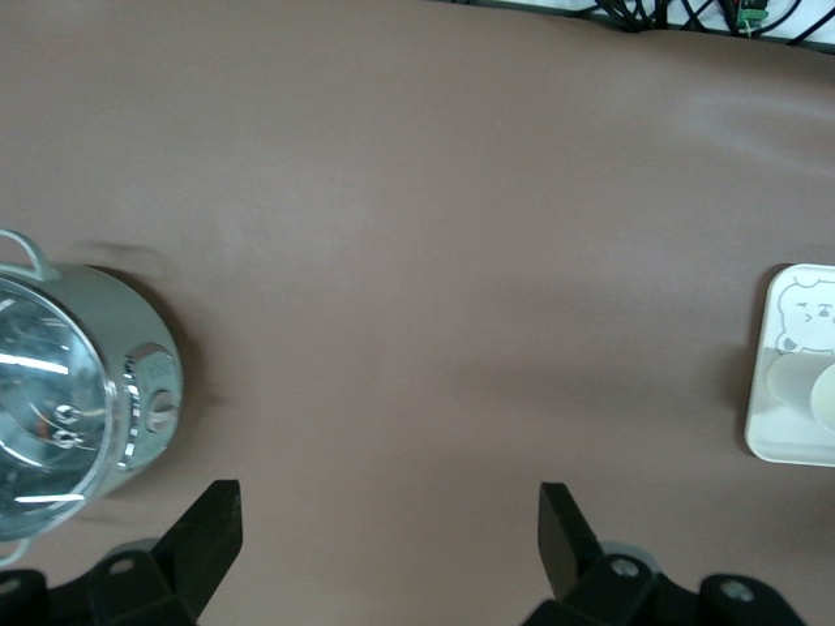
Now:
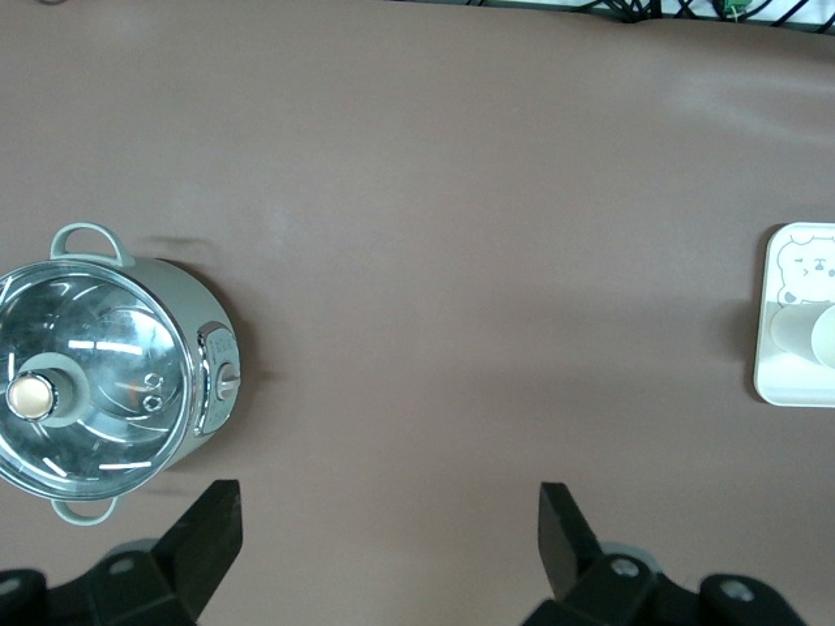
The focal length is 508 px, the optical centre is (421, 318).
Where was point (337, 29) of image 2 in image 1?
[306, 21]
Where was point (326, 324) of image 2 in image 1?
[281, 347]
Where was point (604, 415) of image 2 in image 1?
[580, 461]
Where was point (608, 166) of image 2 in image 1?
[599, 190]
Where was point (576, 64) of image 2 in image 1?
[569, 75]
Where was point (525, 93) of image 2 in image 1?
[511, 104]
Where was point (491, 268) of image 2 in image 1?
[464, 295]
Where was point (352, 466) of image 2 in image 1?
[303, 502]
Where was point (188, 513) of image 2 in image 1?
on the gripper
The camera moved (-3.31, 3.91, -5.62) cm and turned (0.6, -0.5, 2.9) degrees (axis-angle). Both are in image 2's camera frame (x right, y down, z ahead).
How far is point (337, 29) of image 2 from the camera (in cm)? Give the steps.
In image 1: (306, 21)
Lens distortion: small
Corrected for the turn = (306, 21) rotated by (-0.6, 0.5, -2.9) degrees = (297, 35)
Parallax in x = 297 − 337 = -40 px
Pixels from centre = 297 − 421 = -124 px
Depth = (focal length × move right − pixels from centre × move ahead) / parallax = (508 × (-3.31) − (-124) × (-5.62)) / (-40) = (-1681.48 − 696.88) / (-40) = -2378.36 / (-40) = 59.5 cm
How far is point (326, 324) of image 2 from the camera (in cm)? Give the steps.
In image 1: (281, 347)
Lens distortion: small
Corrected for the turn = (281, 347) rotated by (-0.6, 0.5, -2.9) degrees = (287, 359)
Parallax in x = 287 − 326 = -39 px
Pixels from centre = 287 − 421 = -134 px
Depth = (focal length × move right − pixels from centre × move ahead) / parallax = (508 × (-3.31) − (-134) × (-5.62)) / (-39) = (-1681.48 − 753.08) / (-39) = -2434.56 / (-39) = 62.4 cm
